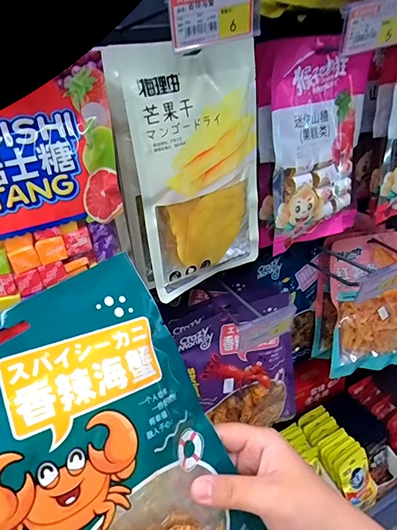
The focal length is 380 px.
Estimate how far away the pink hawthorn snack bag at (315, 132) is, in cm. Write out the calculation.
Edges: (321, 36), (321, 237)
True span: about 26.2 cm
Span in pixels = 237 - 36 = 201 px
Depth = focal length * true span / span in pixels = 380 * 26.2 / 201 = 49.5 cm
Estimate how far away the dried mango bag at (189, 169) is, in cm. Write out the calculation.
Edges: (154, 42), (172, 300)
True span: about 27.5 cm
Span in pixels = sqrt((172 - 154)^2 + (300 - 42)^2) = 259 px
Depth = focal length * true span / span in pixels = 380 * 27.5 / 259 = 40.3 cm
